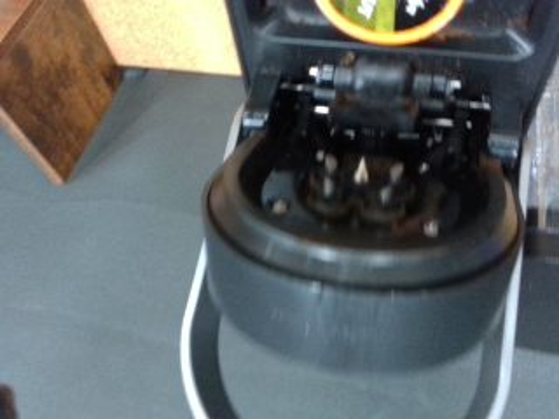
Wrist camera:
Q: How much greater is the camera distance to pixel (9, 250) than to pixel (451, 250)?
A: Pixel (9, 250) sits deeper in the scene than pixel (451, 250), by 39.1 cm.
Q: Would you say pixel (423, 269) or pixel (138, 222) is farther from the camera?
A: Ranking pixel (423, 269) and pixel (138, 222) by depth, the farther comes out as pixel (138, 222).
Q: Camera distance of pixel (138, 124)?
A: By my estimate, pixel (138, 124) is 60.6 cm from the camera.
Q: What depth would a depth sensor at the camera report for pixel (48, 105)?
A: The distance between the lens and pixel (48, 105) is 55.1 cm.
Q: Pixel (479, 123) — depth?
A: In camera coordinates, pixel (479, 123) has a depth of 21.6 cm.
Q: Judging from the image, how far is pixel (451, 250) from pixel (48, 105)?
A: Between pixel (451, 250) and pixel (48, 105), the distance is 51.2 cm.
